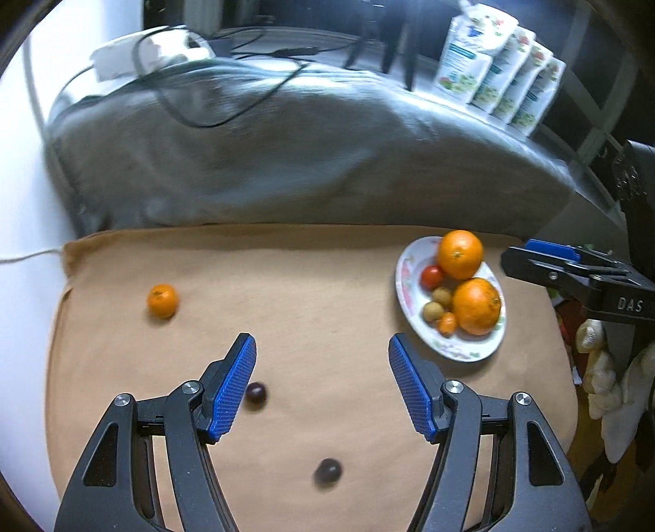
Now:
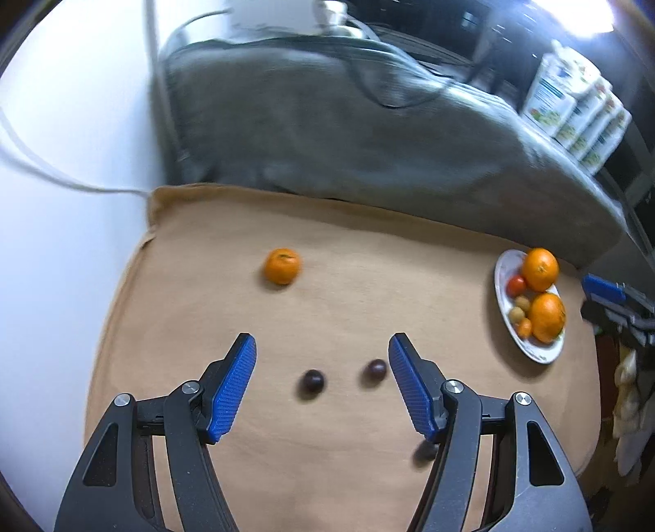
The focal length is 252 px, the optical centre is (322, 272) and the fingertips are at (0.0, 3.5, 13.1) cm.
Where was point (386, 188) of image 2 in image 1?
[246, 204]
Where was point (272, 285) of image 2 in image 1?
[158, 320]
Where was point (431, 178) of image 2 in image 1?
[291, 182]
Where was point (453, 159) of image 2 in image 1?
[311, 156]
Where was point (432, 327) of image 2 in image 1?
[321, 341]
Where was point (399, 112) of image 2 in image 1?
[234, 125]
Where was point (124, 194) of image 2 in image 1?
[40, 256]
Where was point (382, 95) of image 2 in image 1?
[212, 113]
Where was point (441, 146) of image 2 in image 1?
[292, 146]
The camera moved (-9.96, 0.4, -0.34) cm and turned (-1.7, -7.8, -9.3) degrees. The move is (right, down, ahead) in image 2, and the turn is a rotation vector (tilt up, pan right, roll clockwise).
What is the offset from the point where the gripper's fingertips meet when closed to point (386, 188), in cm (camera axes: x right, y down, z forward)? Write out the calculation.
Match in image 1: (246, 204)
Lens distortion: too large to triangulate
Estimated depth: about 25.3 cm
Right of the camera: about 6.9 cm
Down from the camera: about -9.1 cm
Offset = (right, down, depth) - fingertips = (6.9, -9.1, 25.3) - (0.0, 3.5, 13.1) = (6.9, -12.6, 12.2) cm
Between the fingers? no
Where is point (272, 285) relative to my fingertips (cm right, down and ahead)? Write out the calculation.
Match in image 1: (158, 320)
Lens distortion: too large to triangulate
Estimated depth: about 25.9 cm
Right of the camera = (x - centre x) * depth / focal length = (272 - 322) * 25.9 / 252 = -5.1 cm
Down from the camera = (y - centre y) * depth / focal length = (285 - 272) * 25.9 / 252 = 1.3 cm
Offset = (right, down, depth) - fingertips = (-5.1, 1.3, 25.9) - (0.0, 3.5, 13.1) = (-5.1, -2.2, 12.8) cm
Between the fingers? no
